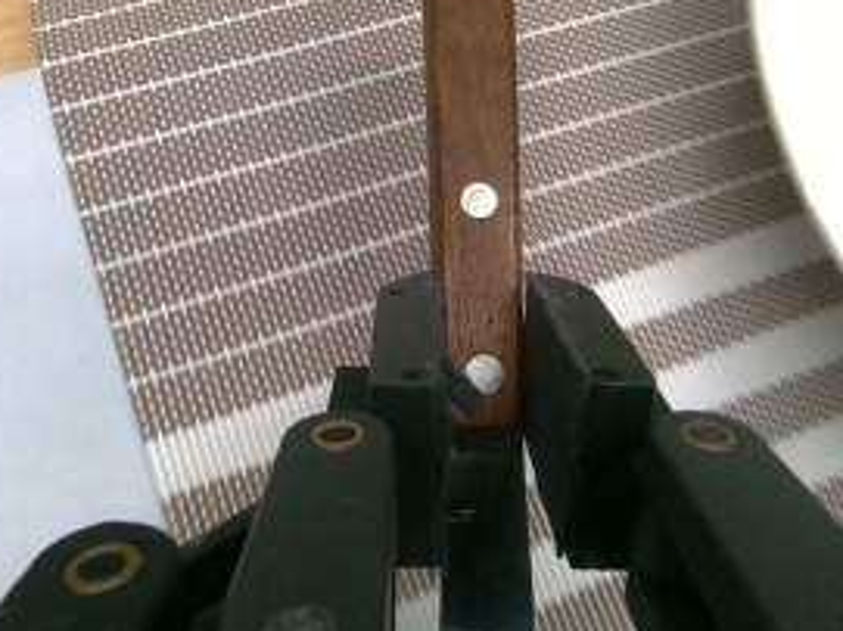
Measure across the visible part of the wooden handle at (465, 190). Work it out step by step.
Physical size ~ 1.3 cm
Edge pixels: (432, 192), (519, 189)
Apparent size = sqrt((519 - 432)**2 + (192 - 189)**2) = 87 px
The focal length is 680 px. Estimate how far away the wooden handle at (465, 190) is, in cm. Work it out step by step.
Depth = focal length * physical size / apparent size = 680 * 1.3 / 87 = 10.2 cm
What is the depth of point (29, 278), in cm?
13.9
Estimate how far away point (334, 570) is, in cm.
5.4
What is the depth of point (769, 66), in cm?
12.5
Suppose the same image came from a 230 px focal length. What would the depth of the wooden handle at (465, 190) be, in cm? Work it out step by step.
Depth = focal length * physical size / apparent size = 230 * 1.3 / 87 = 3.4 cm
